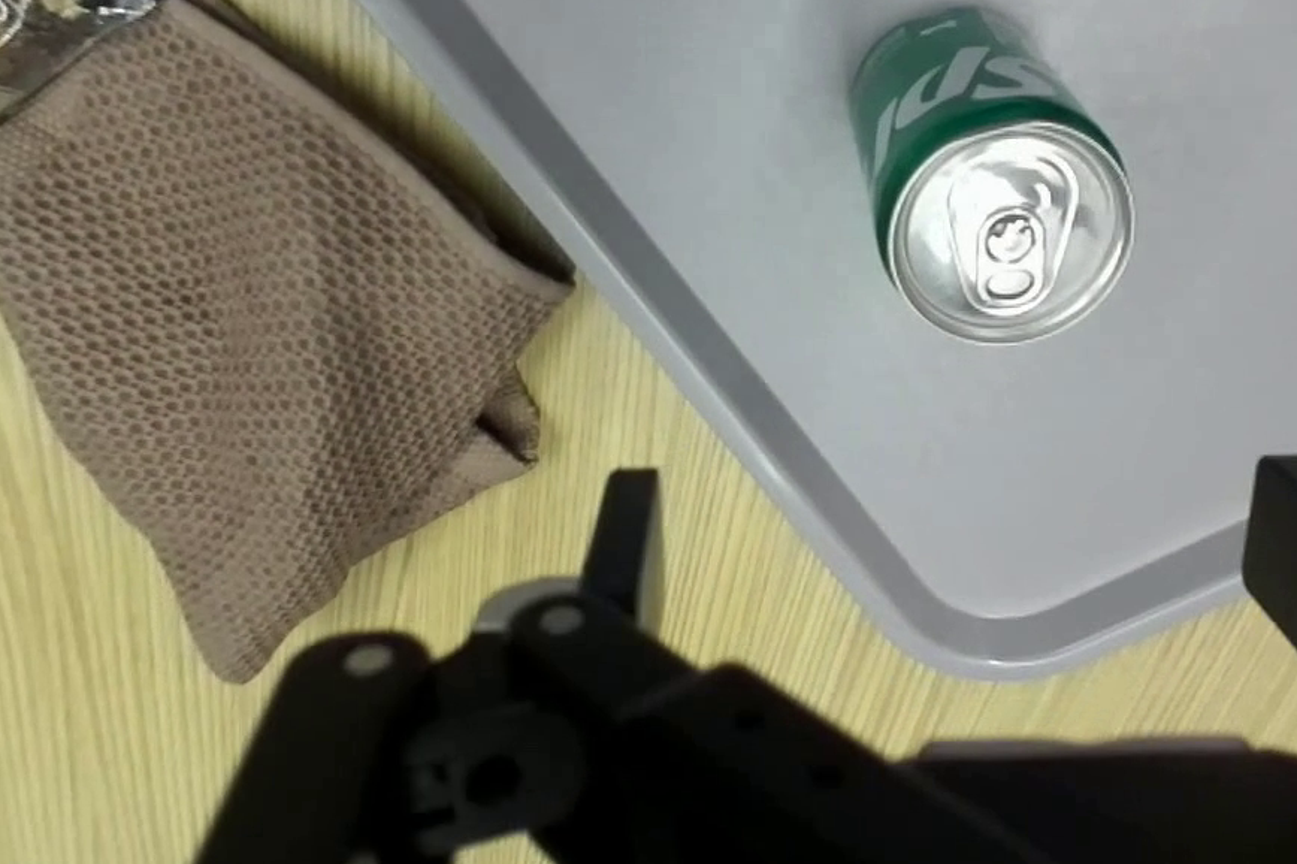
The span of the brown cloth from edge to edge is 14cm.
Width-wise, the green Sprite can comes in at 5cm.
